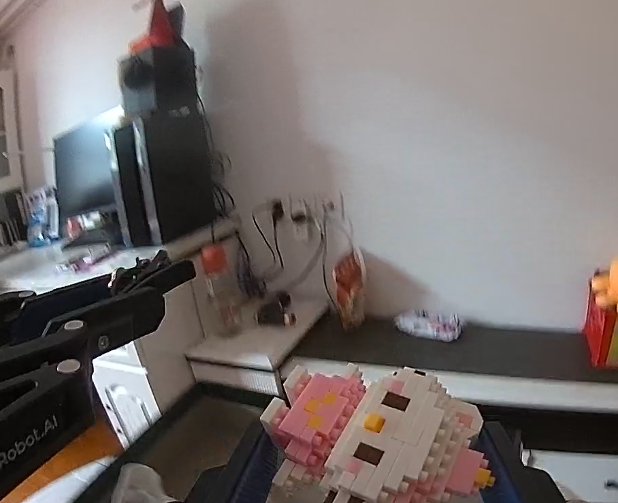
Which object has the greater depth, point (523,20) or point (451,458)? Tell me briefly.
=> Point (523,20).
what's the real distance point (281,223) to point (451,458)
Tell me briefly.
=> 1252 millimeters or so.
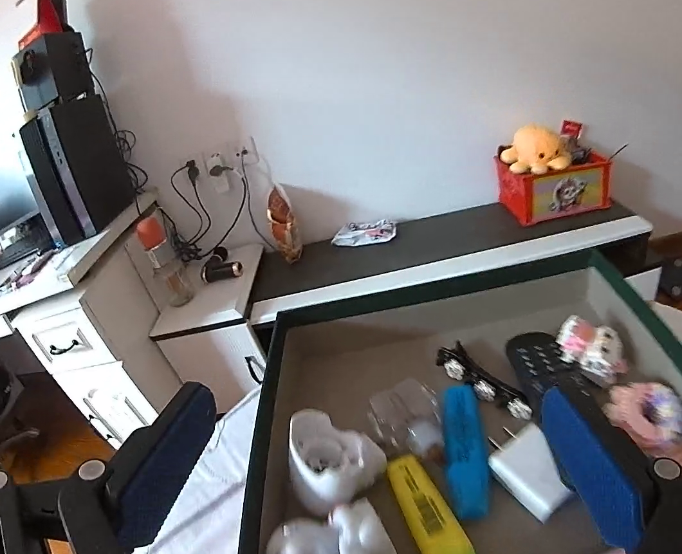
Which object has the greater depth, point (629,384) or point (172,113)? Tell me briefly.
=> Point (172,113).
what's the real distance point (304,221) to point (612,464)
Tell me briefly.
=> 1227 millimeters or so.
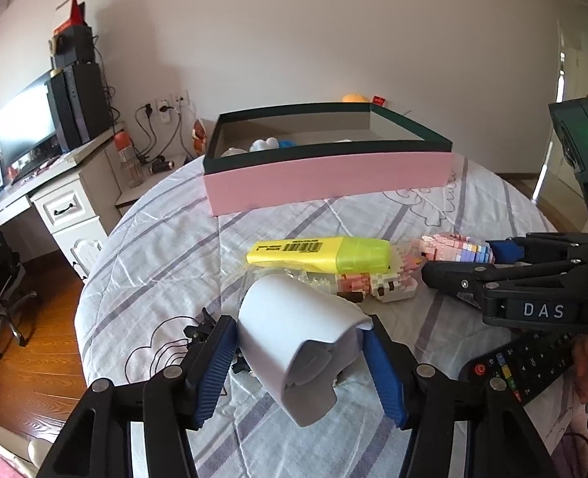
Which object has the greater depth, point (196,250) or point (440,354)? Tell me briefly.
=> Point (196,250).
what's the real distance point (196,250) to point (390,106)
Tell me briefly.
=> 1530 millimeters or so.
